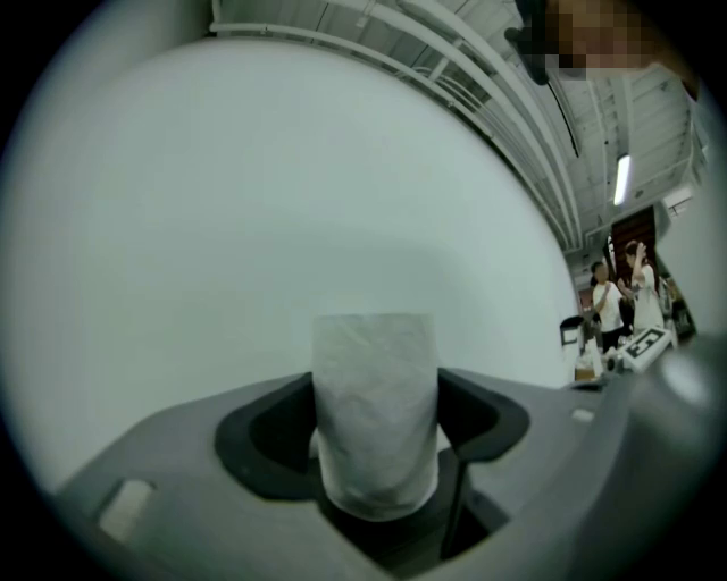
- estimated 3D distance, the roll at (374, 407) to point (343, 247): 15.4 cm.
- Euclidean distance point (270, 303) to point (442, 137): 75.9 cm.
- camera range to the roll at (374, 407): 7.8 cm.
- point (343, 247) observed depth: 18.4 cm.
